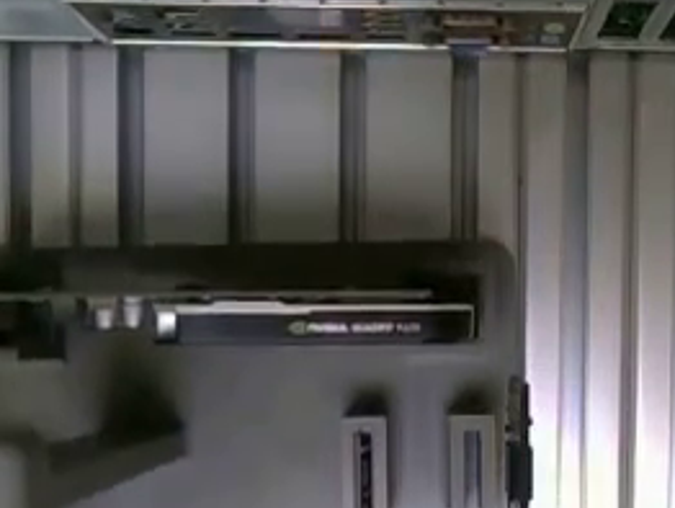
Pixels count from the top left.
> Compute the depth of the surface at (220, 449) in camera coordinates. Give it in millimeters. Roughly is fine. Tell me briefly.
Its depth is about 356 mm.
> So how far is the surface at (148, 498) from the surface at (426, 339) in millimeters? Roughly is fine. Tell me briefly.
It comes to 132 mm.
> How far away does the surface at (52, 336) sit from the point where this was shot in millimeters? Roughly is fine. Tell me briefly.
I'd estimate 356 mm.
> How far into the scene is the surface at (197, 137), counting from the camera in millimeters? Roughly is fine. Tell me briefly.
370 mm from the camera.
